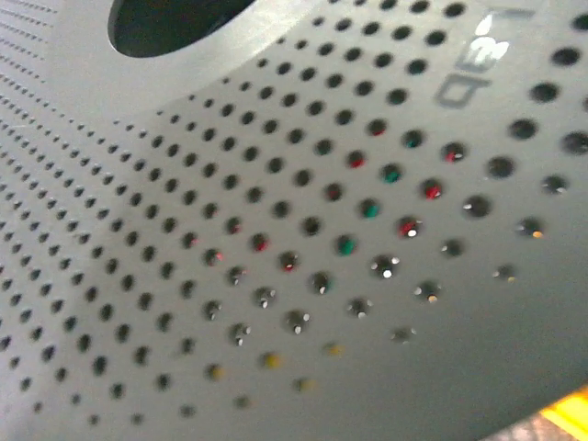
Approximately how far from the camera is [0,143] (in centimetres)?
11.6

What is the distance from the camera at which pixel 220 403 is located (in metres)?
0.050

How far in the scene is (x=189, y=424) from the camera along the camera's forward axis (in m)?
0.050

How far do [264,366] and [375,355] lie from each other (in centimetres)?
1.6

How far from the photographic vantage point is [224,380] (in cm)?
5.1

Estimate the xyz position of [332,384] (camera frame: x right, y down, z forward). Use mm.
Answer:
(5, 21, 46)

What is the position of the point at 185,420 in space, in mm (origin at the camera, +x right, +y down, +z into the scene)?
(-16, 28, 51)

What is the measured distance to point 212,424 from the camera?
1.92 inches

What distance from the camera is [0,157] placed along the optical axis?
4.42 inches

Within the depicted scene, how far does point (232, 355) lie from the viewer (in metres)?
0.053

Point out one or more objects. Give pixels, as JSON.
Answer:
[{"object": "perforated flange", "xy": [276, 230]}]

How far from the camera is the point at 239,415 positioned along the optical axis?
0.048 metres
